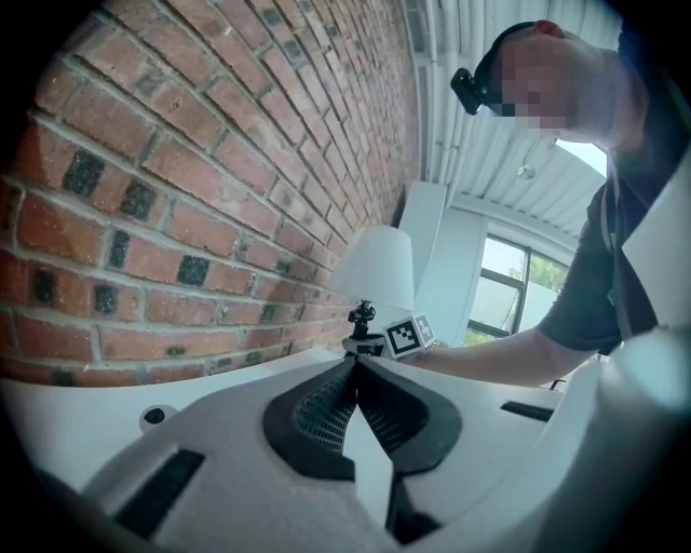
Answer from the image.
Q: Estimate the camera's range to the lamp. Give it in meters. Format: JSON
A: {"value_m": 0.320}
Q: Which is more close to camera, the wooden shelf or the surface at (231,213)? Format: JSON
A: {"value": null}
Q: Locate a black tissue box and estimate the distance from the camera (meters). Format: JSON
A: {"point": null, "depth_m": null}
